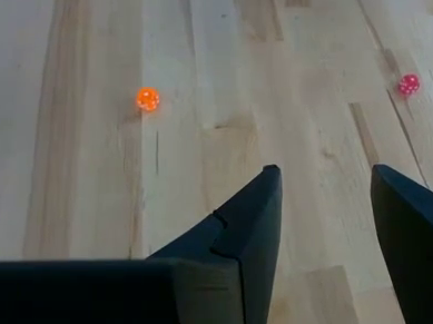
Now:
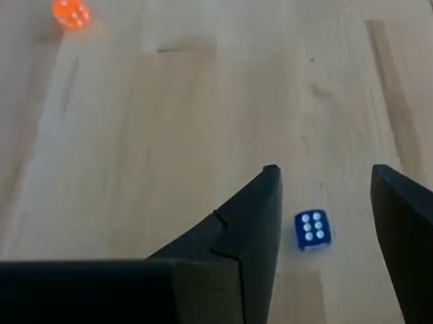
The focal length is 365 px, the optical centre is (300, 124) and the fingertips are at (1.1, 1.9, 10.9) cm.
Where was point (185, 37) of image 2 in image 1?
[231, 116]
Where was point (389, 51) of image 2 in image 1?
[365, 125]
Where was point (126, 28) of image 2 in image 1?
[188, 110]
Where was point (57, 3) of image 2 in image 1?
[141, 94]
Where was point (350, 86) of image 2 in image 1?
[344, 149]
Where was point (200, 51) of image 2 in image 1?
[244, 127]
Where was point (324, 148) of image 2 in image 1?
[335, 192]
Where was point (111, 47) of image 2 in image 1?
[180, 125]
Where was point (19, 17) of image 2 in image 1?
[104, 102]
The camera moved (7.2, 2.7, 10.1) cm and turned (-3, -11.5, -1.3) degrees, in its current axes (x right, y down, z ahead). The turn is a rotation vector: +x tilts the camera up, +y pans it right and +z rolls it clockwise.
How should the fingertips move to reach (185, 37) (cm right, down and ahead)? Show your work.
Same point in image 1: (231, 116)
Lens distortion: small
With the camera's turn undone = (231, 116) rotated by (3, 11.5, 1.3) degrees = (305, 96)
Shift in x = 305 - 185 = 120 px
Pixels from centre = 305 - 300 = 5 px
Depth = (focal length × move right - pixels from centre × move ahead) / shift = (365 × 7.2 - 5 × 10.1) / 120 = (2628 - 50.5) / 120 = 2577.5 / 120 = 21.5 cm
Right of the camera = (x - centre x) × depth / focal length = (185 - 300) × 21.5 / 365 = -6.8 cm
Down from the camera = (y - centre y) × depth / focal length = (37 - 124) × 21.5 / 365 = -5.1 cm
Offset = (right, down, depth) - fingertips = (-6.8, -5.1, 21.5) - (1.1, 1.9, 10.9) = (-7.9, -7.0, 10.6) cm
Is that point where the fingertips would close? no
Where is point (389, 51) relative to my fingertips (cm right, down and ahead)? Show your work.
Same point in image 1: (365, 125)
Lens distortion: small
With the camera's turn undone = (365, 125) rotated by (3, 11.5, 1.3) degrees = (445, 108)
Shift in y = 108 - 51 = 57 px
Pixels from centre = 108 - 124 = -16 px
Depth = (focal length × move down - pixels from centre × move ahead) / shift = (365 × 2.7 - (-16) × 10.1) / 57 = (985.5 - (-161.6)) / 57 = 1147.1 / 57 = 20.1 cm
Right of the camera = (x - centre x) × depth / focal length = (389 - 300) × 20.1 / 365 = 4.9 cm
Down from the camera = (y - centre y) × depth / focal length = (51 - 124) × 20.1 / 365 = -4.0 cm
Offset = (right, down, depth) - fingertips = (4.9, -4.0, 20.1) - (1.1, 1.9, 10.9) = (3.8, -5.9, 9.2) cm
Is that point where the fingertips would close? no
